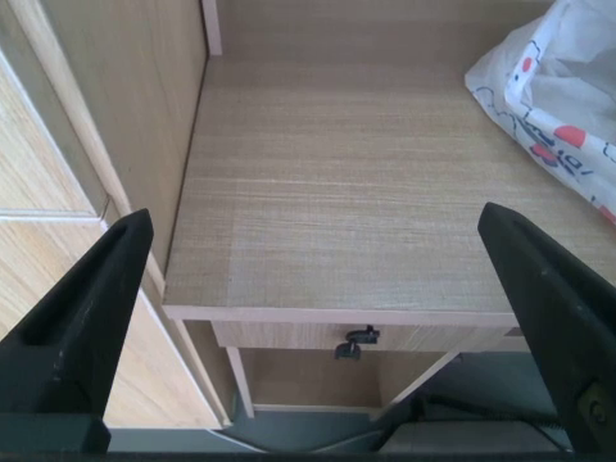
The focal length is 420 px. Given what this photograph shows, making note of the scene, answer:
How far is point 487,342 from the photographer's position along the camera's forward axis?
1.461 feet

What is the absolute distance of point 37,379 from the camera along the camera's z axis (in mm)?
68

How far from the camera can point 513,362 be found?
42.11 inches

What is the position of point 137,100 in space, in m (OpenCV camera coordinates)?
(-0.112, -0.086, 0.266)

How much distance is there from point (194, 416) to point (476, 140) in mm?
615

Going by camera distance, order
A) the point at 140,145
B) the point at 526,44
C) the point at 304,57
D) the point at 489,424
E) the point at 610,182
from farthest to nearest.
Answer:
the point at 489,424, the point at 304,57, the point at 526,44, the point at 610,182, the point at 140,145

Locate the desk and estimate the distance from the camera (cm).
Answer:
[350, 191], 39.4 cm

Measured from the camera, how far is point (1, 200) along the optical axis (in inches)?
8.72

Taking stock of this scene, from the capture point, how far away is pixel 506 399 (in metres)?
1.020

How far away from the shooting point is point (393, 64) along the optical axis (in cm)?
50.3

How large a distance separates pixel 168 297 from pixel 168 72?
182mm

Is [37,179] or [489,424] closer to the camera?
[37,179]

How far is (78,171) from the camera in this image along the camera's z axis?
213mm

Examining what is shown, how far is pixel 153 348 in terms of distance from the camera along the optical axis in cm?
40.3

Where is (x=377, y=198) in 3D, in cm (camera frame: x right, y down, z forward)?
(6.3, -3.0, 39.4)

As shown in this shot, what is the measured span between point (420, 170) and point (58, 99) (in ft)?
1.060

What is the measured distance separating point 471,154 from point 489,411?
2.612 feet

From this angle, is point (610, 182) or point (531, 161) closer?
point (610, 182)

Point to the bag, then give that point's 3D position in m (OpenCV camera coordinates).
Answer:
(564, 77), at (0.287, -0.173, 0.493)
